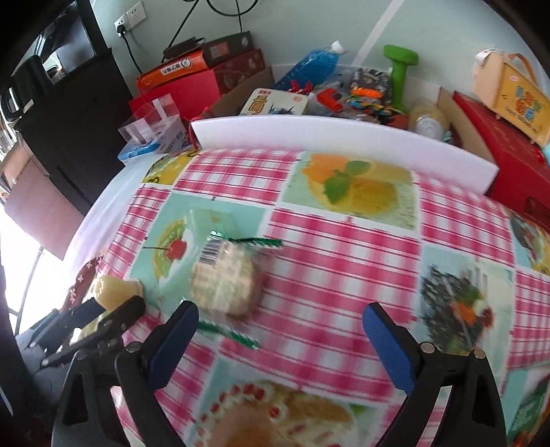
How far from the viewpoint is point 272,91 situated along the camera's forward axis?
11.90 inches

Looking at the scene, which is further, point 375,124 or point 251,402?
point 375,124

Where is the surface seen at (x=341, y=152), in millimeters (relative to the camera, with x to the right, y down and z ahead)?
(68, -99, 210)

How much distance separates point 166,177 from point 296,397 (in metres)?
0.26

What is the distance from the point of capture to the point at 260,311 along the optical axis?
5.66 inches

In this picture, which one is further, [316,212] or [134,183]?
[134,183]

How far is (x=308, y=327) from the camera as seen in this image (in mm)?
133

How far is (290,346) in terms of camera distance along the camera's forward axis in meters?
0.13

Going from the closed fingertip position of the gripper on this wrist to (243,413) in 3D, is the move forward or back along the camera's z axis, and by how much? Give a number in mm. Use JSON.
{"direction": "back", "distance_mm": 22}

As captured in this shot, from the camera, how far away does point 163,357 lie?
67 mm

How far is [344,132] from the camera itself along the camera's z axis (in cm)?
19.3

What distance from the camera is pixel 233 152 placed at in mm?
229

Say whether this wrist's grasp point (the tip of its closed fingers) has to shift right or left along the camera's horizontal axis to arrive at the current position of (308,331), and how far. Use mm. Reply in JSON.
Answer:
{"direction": "right", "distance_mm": 19}

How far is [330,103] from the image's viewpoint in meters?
0.29

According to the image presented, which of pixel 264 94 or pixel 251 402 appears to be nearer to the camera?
pixel 251 402

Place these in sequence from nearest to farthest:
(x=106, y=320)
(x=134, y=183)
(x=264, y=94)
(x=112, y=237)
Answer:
(x=106, y=320)
(x=112, y=237)
(x=134, y=183)
(x=264, y=94)

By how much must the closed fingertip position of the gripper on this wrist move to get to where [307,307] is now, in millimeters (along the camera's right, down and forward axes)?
(19, 8, 10)

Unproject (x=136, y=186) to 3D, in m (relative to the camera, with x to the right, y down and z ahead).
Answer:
(-0.205, -0.081, 0.247)

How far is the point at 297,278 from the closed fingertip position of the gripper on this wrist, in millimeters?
26

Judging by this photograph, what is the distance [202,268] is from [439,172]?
252 millimetres

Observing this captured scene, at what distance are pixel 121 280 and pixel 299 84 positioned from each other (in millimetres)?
441

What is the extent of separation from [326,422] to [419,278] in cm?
12.1

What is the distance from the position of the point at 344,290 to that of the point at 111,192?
37.1 centimetres

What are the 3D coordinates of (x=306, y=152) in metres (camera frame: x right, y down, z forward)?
(0.030, -0.099, 0.215)

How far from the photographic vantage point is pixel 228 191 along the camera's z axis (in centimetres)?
19.6

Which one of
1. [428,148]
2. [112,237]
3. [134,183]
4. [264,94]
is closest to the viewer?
[428,148]

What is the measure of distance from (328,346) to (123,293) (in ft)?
0.55
